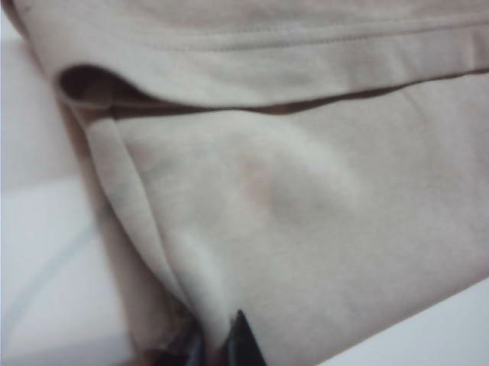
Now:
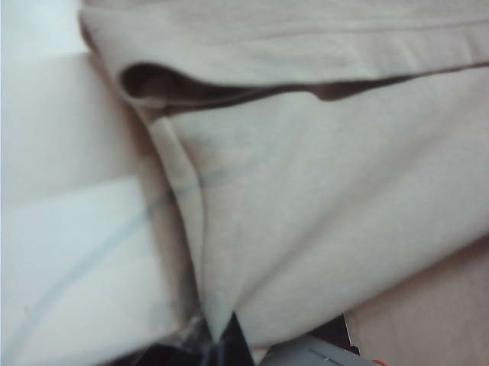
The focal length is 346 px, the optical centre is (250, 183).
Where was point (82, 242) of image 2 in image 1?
out of view
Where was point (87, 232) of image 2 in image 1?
out of view
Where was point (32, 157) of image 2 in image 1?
out of view
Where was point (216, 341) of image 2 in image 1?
on the gripper
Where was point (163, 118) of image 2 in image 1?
moved
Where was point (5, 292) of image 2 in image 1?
out of view
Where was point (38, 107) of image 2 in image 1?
out of view
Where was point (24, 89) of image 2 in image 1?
out of view
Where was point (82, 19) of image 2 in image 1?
out of view
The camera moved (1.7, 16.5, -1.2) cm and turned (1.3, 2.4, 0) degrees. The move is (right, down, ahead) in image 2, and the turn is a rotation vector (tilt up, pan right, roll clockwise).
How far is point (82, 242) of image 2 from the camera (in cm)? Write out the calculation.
Match in image 1: out of view, so can't triangulate
Depth by eye ≈ 11.7 cm
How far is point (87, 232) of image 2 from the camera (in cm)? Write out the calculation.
Match in image 1: out of view, so can't triangulate
Depth by eye ≈ 11.8 cm
